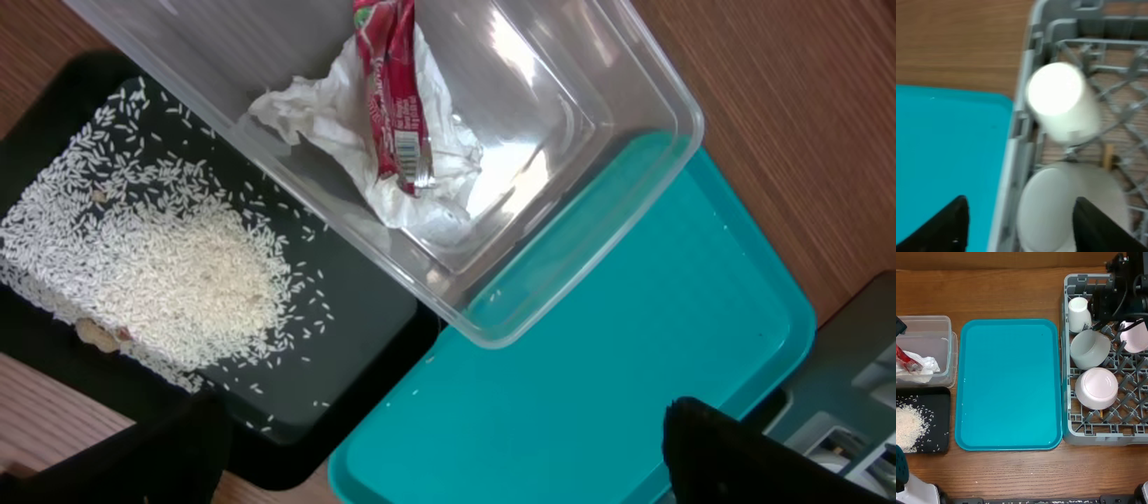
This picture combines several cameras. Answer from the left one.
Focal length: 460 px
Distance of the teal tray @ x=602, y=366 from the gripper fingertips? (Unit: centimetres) 35.4
